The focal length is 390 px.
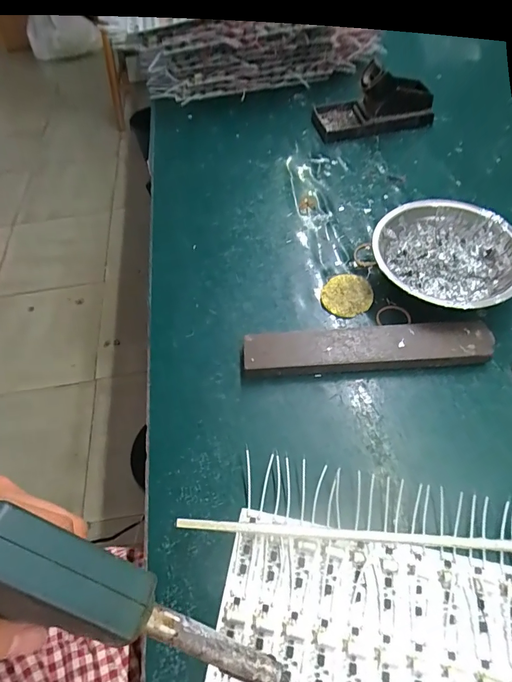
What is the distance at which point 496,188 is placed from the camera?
1.439 feet

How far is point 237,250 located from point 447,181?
0.254 m

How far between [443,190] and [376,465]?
325 millimetres

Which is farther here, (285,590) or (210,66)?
(210,66)

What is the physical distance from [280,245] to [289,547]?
0.278m

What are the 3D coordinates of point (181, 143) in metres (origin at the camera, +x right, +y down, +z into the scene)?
(-0.108, -0.287, 0.568)

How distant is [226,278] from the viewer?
394 mm

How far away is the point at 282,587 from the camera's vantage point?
0.244 m

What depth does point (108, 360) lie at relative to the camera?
130.2cm

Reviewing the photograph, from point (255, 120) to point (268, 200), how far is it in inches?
6.22

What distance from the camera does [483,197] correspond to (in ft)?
1.425

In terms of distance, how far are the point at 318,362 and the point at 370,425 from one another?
0.063 metres

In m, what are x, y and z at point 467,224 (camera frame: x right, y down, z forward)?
(0.200, -0.111, 0.371)

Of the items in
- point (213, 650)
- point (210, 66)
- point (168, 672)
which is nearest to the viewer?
point (213, 650)

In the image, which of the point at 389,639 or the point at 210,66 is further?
the point at 210,66

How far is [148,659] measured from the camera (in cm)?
23.0

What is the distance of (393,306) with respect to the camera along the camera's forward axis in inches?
13.85

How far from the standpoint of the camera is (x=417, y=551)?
0.250 m

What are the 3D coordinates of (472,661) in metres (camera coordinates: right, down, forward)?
(0.122, 0.181, 0.221)

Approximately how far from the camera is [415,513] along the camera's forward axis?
0.259 metres

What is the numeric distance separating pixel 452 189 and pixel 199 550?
44.0 cm

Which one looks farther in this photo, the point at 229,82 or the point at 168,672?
the point at 229,82

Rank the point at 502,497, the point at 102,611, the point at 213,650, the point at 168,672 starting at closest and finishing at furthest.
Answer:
the point at 102,611 → the point at 213,650 → the point at 168,672 → the point at 502,497
